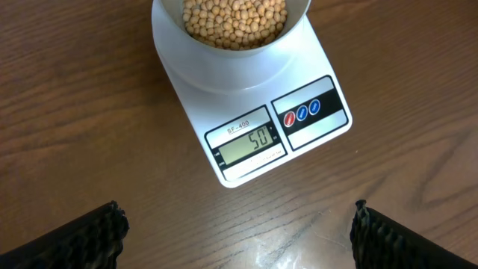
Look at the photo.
Prompt: What depth would a depth sensor at the camera report for the bowl near column 298, row 18, in cm?
Response: 18.1 cm.

Prompt: Determine the distance from the point at column 167, row 117 to the bowl near column 298, row 18. Use cm.
Response: ~15.6 cm

Prompt: What's the depth to the point at column 167, row 117, in cm?
Response: Roughly 25.4 cm.

Prompt: What's the distance between the point at column 65, row 39 and the point at column 28, row 184, in cm?
Response: Just about 15.3 cm.

Prompt: Distance of the point at column 355, row 69 from the lens, in cm?
Response: Depth: 27.1 cm.

Prompt: Depth to the point at column 16, row 143, please. Use cm.
Response: Approximately 24.3 cm.

